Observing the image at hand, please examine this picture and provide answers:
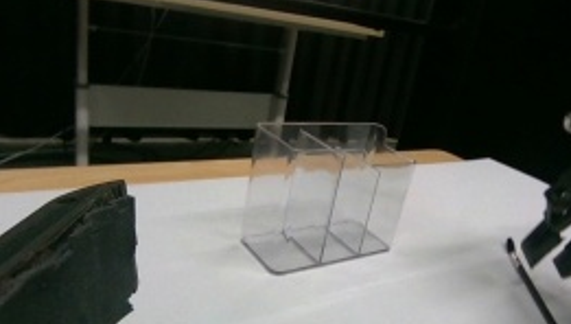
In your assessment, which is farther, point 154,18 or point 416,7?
point 416,7

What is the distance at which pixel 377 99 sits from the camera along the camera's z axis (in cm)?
279.8

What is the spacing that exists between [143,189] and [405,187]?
0.804ft

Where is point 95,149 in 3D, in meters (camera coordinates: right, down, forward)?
(-0.814, -0.049, 2.114)

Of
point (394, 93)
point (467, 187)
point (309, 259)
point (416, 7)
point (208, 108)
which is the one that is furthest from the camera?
point (394, 93)

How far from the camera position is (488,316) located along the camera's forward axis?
348 mm

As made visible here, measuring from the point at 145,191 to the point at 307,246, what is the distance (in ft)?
0.582

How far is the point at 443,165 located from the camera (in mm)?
692

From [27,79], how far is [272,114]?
1021mm

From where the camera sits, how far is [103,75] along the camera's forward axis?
6.663 feet

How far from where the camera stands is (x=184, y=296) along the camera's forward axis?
1.044 ft

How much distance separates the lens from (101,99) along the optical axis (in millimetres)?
1720

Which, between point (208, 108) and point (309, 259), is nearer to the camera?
point (309, 259)

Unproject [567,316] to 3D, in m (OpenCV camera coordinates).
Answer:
(0.231, 0.126, 0.365)

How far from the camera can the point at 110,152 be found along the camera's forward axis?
6.969ft

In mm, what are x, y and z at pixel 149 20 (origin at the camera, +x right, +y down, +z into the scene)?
(-546, -571, 2003)

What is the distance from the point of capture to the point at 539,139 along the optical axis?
1.331 meters

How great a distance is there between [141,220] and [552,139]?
1.254 meters

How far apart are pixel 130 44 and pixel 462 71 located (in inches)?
51.98

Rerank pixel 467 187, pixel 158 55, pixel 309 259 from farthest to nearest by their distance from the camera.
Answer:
pixel 158 55, pixel 467 187, pixel 309 259

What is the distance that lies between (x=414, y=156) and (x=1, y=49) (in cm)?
182.0

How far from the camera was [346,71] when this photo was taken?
260.5 centimetres
